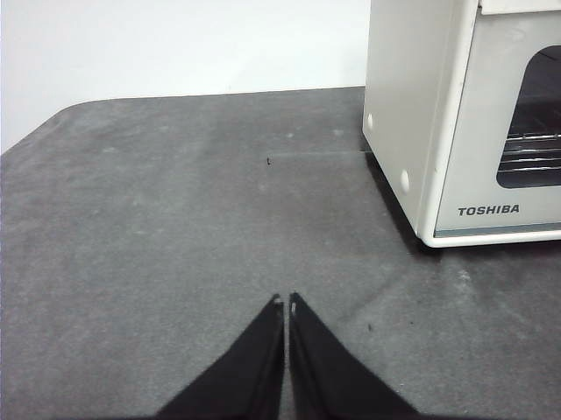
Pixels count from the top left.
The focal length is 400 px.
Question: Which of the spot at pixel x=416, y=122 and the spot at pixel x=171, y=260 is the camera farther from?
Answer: the spot at pixel x=171, y=260

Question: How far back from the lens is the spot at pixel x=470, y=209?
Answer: 26.7 cm

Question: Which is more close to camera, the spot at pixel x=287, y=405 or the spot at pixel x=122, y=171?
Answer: the spot at pixel x=287, y=405

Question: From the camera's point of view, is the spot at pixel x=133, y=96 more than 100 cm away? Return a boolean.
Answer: false

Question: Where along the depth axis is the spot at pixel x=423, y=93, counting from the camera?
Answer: 25.4 cm

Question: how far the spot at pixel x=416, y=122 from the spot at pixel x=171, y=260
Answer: 21.7 cm

